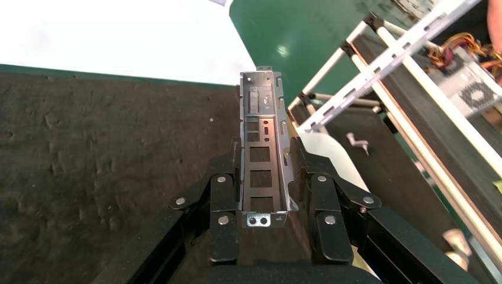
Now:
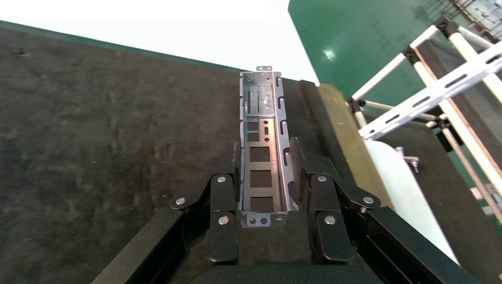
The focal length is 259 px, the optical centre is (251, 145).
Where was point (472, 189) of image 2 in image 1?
[416, 163]
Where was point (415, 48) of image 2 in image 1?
[350, 42]
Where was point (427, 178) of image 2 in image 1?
[377, 158]
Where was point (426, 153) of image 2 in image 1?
[375, 136]
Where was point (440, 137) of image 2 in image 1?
[386, 121]
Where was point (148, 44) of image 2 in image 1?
[87, 62]
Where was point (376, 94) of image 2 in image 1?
[323, 86]
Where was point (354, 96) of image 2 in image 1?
[304, 91]
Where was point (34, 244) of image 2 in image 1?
out of view
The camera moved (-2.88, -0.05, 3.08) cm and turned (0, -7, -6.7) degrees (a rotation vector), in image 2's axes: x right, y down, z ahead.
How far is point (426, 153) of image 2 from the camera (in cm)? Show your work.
Same point in image 1: (375, 136)
Lens distortion: small
With the camera's turn undone = (375, 136) rotated by (0, 7, 6.7) degrees = (417, 153)
Parallax in x = 417 - 426 = -9 px, too small to triangulate
Estimated depth: about 115.7 cm
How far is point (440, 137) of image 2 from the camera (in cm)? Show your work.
Same point in image 1: (386, 121)
Lens distortion: small
With the camera's turn undone = (386, 121) rotated by (0, 7, 6.7) degrees = (431, 138)
Parallax in x = 431 - 440 = -9 px, too small to triangulate
Estimated depth: about 131.8 cm
